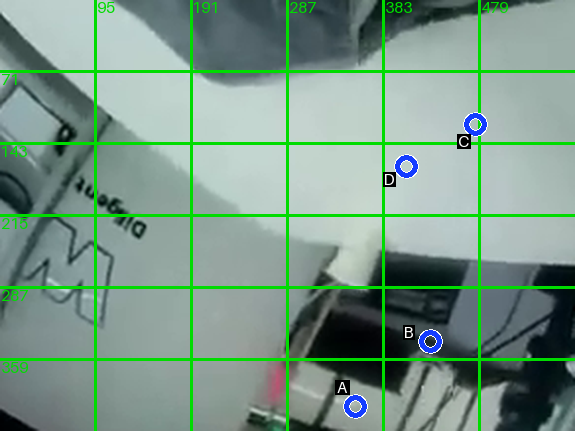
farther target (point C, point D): point D
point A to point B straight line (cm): 201.3
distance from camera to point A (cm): 366.3
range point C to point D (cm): 11.9
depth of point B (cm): 202.6
